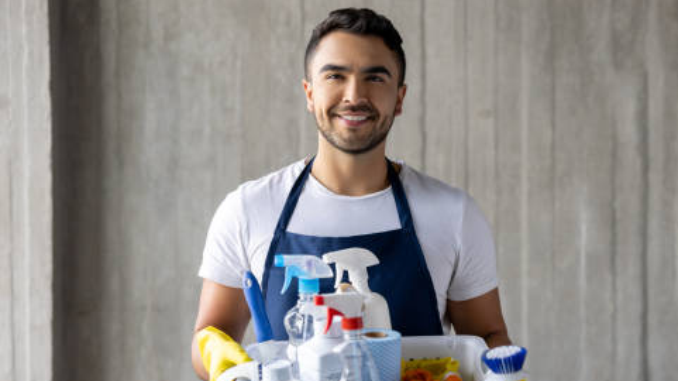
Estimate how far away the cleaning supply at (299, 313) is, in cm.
116.0
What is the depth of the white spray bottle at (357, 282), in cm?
118.0
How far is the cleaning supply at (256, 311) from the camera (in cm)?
121.2
